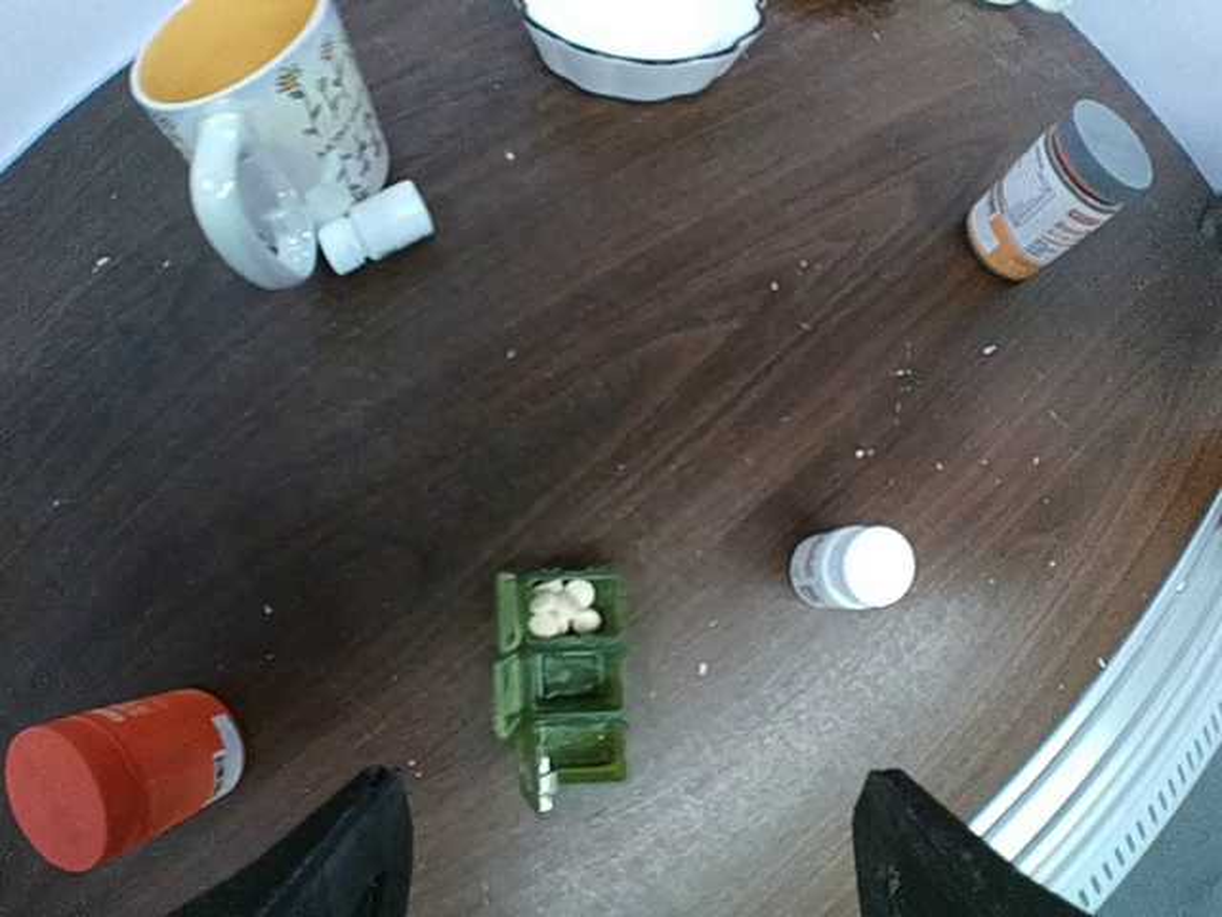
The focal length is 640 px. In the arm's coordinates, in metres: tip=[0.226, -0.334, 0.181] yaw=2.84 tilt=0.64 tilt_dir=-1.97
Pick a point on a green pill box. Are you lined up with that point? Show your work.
Green pill box: pixel (558, 677)
Spot straight below the gripper: (604, 691)
Gap right in the picture ≈ -0.019 m
Gap up in the picture ≈ 0.006 m
Picture right, in the arm's axes = (cos(yaw), sin(yaw)) = (cos(2.84), sin(2.84)) = (-0.955, 0.297)
Picture up, in the arm's axes = (-sin(yaw), cos(yaw)) = (-0.297, -0.955)
Move = gap right · picture right + gap up · picture up = -0.019 · (-0.955, 0.297) + 0.006 · (-0.297, -0.955) = (0.016, -0.011) m
Target = tip + move = (0.226, -0.334) + (0.016, -0.011) = (0.242, -0.345) m
Distance to move = √(0.016² + (-0.011)²) = 0.019 m
Lined up (within 0.02 m)? 0.019 < 0.02, so yes
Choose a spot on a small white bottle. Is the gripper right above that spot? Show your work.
Small white bottle: pixel (854, 566)
Spot straight below the gripper: (604, 691)
Gap right in the picture ≈ 0.088 m
Gap up in the picture ≈ 0.048 m
Picture right, in the arm's axes = (cos(yaw), sin(yaw)) = (cos(2.84), sin(2.84)) = (-0.955, 0.297)
Picture up, in the arm's axes = (-sin(yaw), cos(yaw)) = (-0.297, -0.955)
Move = gap right · picture right + gap up · picture up = 0.088 · (-0.955, 0.297) + 0.048 · (-0.297, -0.955) = (-0.098, -0.020) m
Target = tip + move = (0.226, -0.334) + (-0.098, -0.020) = (0.128, -0.354) m
Distance to move = √((-0.098)² + (-0.020)²) = 0.100 m
Lined up (within 0.02 m)? 0.100 ≥ 0.02, so no
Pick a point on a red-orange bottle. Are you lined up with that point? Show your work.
Red-orange bottle: pixel (121, 780)
Spot straight below the gripper: (604, 691)
Gap right in the picture ≈ -0.164 m
Gap up in the picture ≈ -0.035 m
Picture right, in the arm's axes = (cos(yaw), sin(yaw)) = (cos(2.84), sin(2.84)) = (-0.955, 0.297)
Picture up, in the arm's axes = (-sin(yaw), cos(yaw)) = (-0.297, -0.955)
Move = gap right · picture right + gap up · picture up = -0.164 · (-0.955, 0.297) + (-0.035) · (-0.297, -0.955) = (0.167, -0.015) m
Target = tip + move = (0.226, -0.334) + (0.167, -0.015) = (0.393, -0.349) m
Distance to move = √(0.167² + (-0.015)²) = 0.168 m
Lined up (within 0.02 m)? 0.168 ≥ 0.02, so no
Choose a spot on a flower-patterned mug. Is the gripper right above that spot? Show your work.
Flower-patterned mug: pixel (258, 106)
Spot straight below the gripper: (604, 691)
Gap right in the picture ≈ -0.134 m
Gap up in the picture ≈ 0.203 m
Picture right, in the arm's axes = (cos(yaw), sin(yaw)) = (cos(2.84), sin(2.84)) = (-0.955, 0.297)
Picture up, in the arm's axes = (-sin(yaw), cos(yaw)) = (-0.297, -0.955)
Move = gap right · picture right + gap up · picture up = -0.134 · (-0.955, 0.297) + 0.203 · (-0.297, -0.955) = (0.068, -0.234) m
Target = tip + move = (0.226, -0.334) + (0.068, -0.234) = (0.294, -0.568) m
Distance to move = √(0.068² + (-0.234)²) = 0.244 m
Lined up (within 0.02 m)? 0.244 ≥ 0.02, so no
